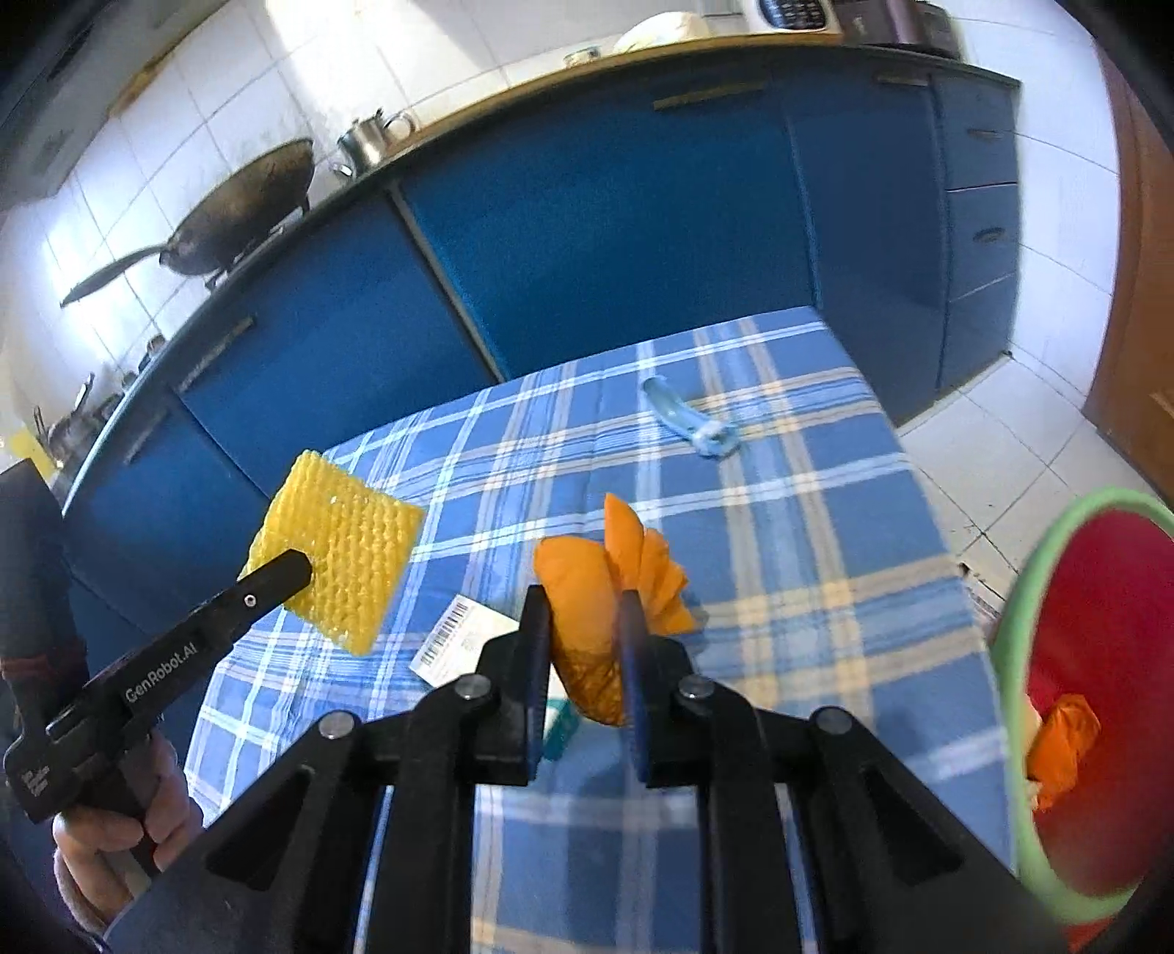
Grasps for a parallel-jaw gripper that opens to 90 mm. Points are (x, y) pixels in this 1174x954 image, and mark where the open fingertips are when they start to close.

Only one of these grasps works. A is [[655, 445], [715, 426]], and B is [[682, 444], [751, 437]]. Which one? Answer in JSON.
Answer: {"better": "B", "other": "slips"}

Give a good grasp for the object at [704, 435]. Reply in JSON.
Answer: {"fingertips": [[682, 453], [752, 436]]}

